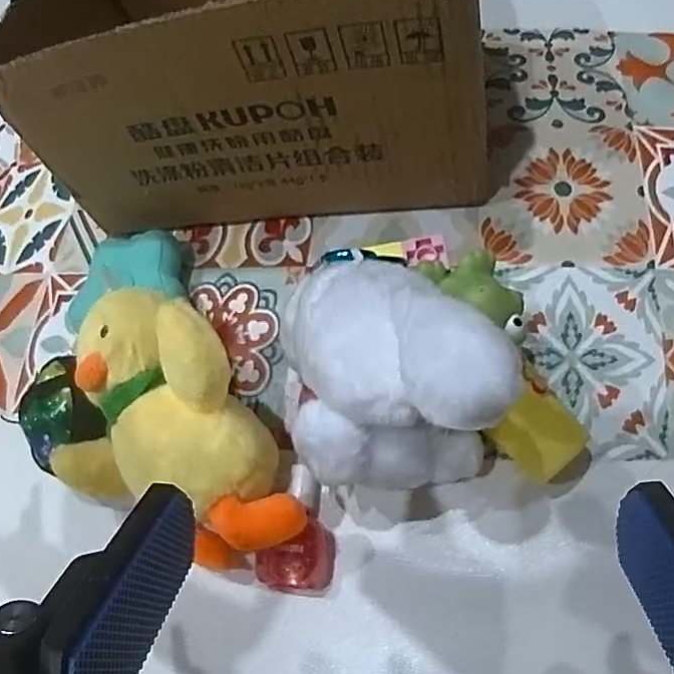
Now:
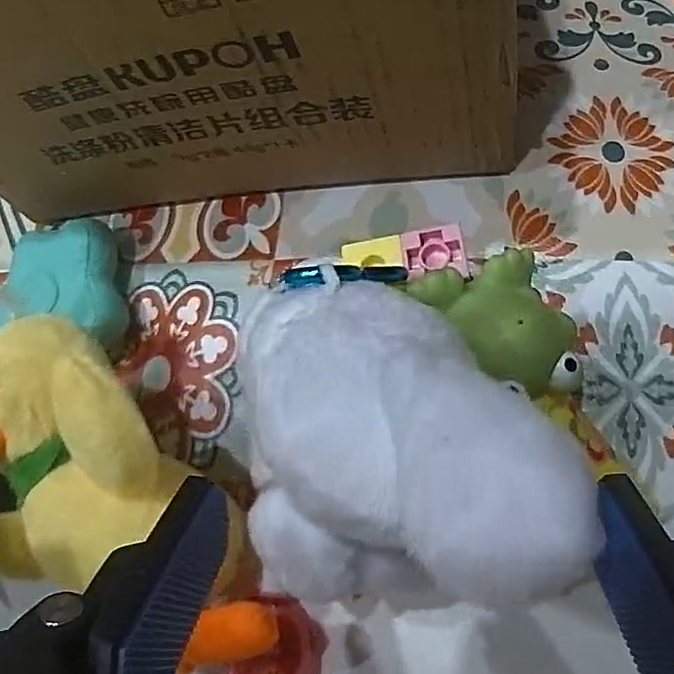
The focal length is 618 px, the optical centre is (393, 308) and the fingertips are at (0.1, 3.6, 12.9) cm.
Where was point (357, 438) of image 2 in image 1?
[374, 343]
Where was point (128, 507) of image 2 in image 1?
[201, 419]
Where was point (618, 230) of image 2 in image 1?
[564, 245]
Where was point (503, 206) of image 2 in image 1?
[478, 228]
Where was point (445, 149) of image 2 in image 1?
[435, 186]
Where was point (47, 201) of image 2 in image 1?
[122, 217]
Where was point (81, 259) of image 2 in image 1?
[155, 259]
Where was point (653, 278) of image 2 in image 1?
[590, 279]
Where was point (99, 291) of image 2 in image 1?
[169, 284]
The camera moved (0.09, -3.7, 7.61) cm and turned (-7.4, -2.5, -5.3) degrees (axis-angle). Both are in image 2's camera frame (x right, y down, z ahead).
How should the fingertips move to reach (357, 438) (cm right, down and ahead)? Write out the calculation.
Same point in image 1: (374, 343)
Lens distortion: small
With the camera's turn undone = (374, 343) rotated by (7.4, 2.5, 5.3) degrees = (402, 263)
Parallax in y = 263 − 438 = -175 px
Pixels from centre = 263 − 308 = -45 px
Depth = (focal length × move down − pixels from centre × move ahead) ÷ parallax = (618 × (-3.7) − (-45) × 7.61) ÷ (-175) = (-2286.6 − (-342.45)) ÷ (-175) = -1944.15 ÷ (-175) = 11.1 cm
Right of the camera = (x − centre x) × depth ÷ focal length = (357 − 393) × 11.1 ÷ 618 = -0.6 cm
Down from the camera = (y − centre y) × depth ÷ focal length = (438 − 308) × 11.1 ÷ 618 = 2.3 cm
From the fingertips = (right, down, depth) − fingertips = (-0.6, 2.3, 11.1) − (0.1, 3.6, 12.9) = (-0.7, -1.3, -1.8) cm
Would the fingertips close on that exact spot? maybe
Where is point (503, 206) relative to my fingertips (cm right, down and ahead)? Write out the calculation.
Same point in image 1: (478, 228)
Lens distortion: small
With the camera's turn undone = (478, 228) rotated by (7.4, 2.5, 5.3) degrees = (519, 154)
Parallax in y = 154 − 206 = -52 px
Pixels from centre = 154 − 308 = -154 px
Depth = (focal length × move down − pixels from centre × move ahead) ÷ parallax = (618 × (-3.7) − (-154) × 7.61) ÷ (-52) = (-2286.6 − (-1171.94)) ÷ (-52) = -1114.66 ÷ (-52) = 21.4 cm
Right of the camera = (x − centre x) × depth ÷ focal length = (503 − 393) × 21.4 ÷ 618 = 3.8 cm
Down from the camera = (y − centre y) × depth ÷ focal length = (206 − 308) × 21.4 ÷ 618 = -3.5 cm
From the fingertips = (right, down, depth) − fingertips = (3.8, -3.5, 21.4) − (0.1, 3.6, 12.9) = (3.7, -7.1, 8.5) cm
Would the fingertips close on that exact spot? no
